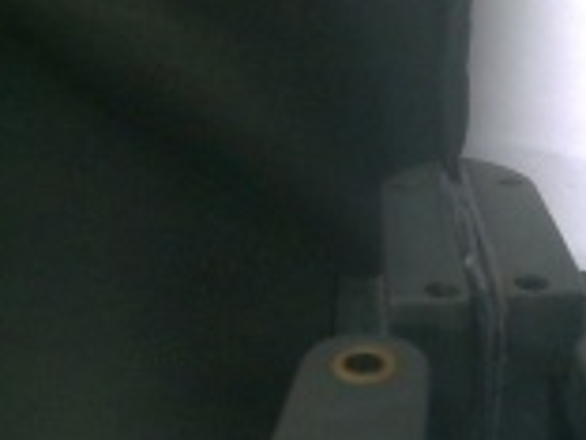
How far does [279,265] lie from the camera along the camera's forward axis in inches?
5.63

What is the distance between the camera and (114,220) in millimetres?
165

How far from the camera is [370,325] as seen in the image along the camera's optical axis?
8.4 centimetres

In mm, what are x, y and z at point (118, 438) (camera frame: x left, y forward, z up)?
(28, 138, -35)

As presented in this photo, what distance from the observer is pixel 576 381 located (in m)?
0.070

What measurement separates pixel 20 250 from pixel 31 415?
0.036 meters

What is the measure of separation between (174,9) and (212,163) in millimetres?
36

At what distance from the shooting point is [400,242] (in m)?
0.089

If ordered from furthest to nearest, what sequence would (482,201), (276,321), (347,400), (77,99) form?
(77,99) → (276,321) → (482,201) → (347,400)

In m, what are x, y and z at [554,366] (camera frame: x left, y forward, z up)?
(-0.025, 0.078, -0.014)

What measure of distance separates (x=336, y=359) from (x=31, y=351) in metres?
0.099

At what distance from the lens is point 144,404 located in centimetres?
14.0

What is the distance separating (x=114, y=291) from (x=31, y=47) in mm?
62

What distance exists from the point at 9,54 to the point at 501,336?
14.3 centimetres

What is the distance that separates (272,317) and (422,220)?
2.04 inches

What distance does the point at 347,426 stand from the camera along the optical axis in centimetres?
6.3

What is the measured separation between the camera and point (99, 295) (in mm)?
157

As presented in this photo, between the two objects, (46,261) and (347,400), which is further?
(46,261)

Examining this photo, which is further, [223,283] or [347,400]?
[223,283]

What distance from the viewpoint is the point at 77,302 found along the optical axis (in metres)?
0.158

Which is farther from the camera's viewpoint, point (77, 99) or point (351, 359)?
point (77, 99)

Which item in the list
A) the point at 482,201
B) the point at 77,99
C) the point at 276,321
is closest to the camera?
the point at 482,201

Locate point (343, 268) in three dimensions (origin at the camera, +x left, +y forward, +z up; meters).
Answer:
(-0.009, 0.135, -0.008)
